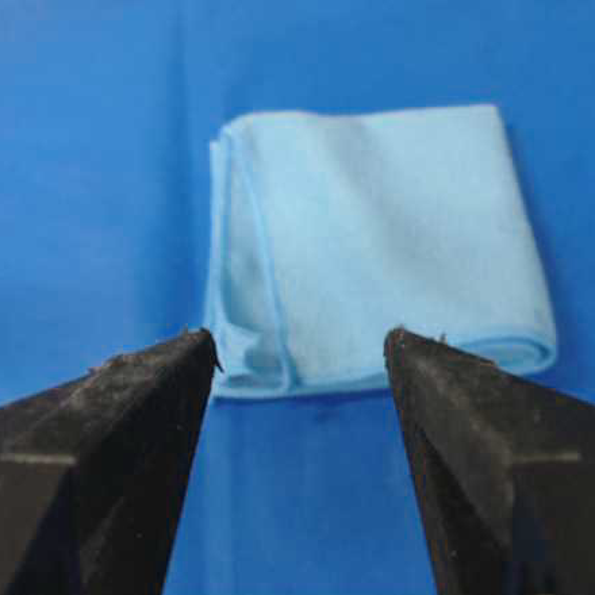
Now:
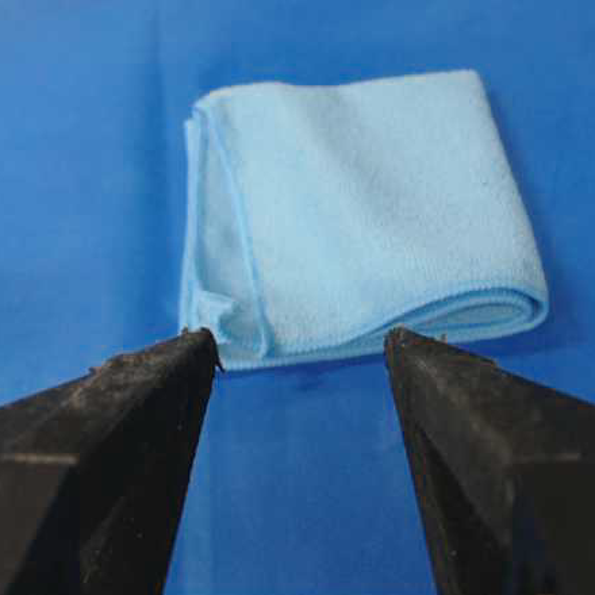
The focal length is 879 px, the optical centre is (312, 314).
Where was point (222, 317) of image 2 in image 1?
[247, 351]
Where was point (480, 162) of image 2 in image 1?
[497, 204]
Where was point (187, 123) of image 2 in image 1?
[212, 145]
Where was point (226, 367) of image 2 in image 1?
[248, 396]
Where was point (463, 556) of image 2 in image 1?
on the gripper
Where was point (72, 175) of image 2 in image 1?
[98, 190]
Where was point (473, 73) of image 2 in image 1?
[494, 110]
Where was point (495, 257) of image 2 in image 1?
[509, 303]
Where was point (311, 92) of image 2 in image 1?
[335, 122]
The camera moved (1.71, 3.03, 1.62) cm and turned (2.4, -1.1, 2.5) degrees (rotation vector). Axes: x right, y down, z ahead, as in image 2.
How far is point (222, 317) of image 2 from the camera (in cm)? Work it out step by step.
In image 1: (247, 351)
Lens distortion: small
Without the rotation = (247, 351) rotated by (-2.4, 1.1, -2.5) degrees = (266, 390)
Shift in y = 390 - 317 = 73 px
Pixels from centre = 390 - 314 = 76 px
Depth = (focal length * move down - pixels from centre * move ahead) / shift = (879 * 3.03 - 76 * 1.62) / 73 = (2663.37 - 123.12) / 73 = 2540.25 / 73 = 34.8 cm
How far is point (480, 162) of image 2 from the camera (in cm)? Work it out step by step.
In image 1: (497, 204)
Lens distortion: small
Without the rotation = (497, 204) rotated by (-2.4, 1.1, -2.5) degrees = (510, 233)
Shift in y = 233 - 162 = 71 px
Pixels from centre = 233 - 314 = -81 px
Depth = (focal length * move down - pixels from centre * move ahead) / shift = (879 * 3.03 - (-81) * 1.62) / 71 = (2663.37 - (-131.22)) / 71 = 2794.59 / 71 = 39.4 cm
